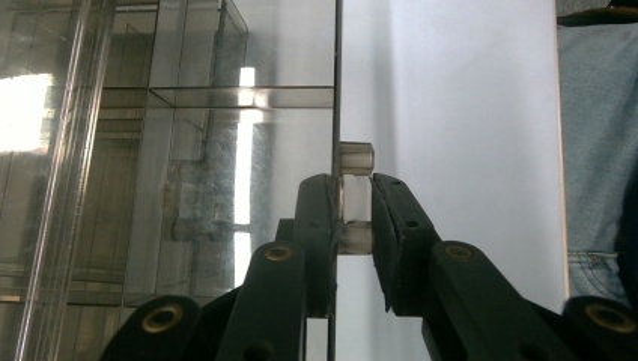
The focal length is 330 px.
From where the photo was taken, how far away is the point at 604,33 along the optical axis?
27.3 cm

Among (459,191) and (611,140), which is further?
(611,140)

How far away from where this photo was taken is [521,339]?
4.9 cm

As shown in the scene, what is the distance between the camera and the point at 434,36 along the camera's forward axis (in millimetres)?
197

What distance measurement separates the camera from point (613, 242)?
10.50 inches

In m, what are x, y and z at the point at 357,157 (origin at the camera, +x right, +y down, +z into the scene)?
(0.012, -0.008, 0.105)

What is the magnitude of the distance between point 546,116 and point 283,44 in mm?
161

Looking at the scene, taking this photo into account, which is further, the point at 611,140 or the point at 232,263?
the point at 611,140

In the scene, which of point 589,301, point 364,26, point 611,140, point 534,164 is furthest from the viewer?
point 611,140

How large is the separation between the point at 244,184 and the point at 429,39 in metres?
0.142

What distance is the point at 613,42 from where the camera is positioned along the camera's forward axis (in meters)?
0.268

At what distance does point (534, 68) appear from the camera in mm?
189

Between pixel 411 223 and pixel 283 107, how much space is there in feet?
0.458

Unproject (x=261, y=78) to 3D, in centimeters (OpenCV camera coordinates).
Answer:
(-3.6, -6.3, 20.3)

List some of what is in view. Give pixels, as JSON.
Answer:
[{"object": "clear knob", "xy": [354, 197]}]

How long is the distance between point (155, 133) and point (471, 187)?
19.4cm

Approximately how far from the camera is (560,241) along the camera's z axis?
175 mm

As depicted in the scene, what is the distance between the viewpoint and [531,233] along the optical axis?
176 millimetres
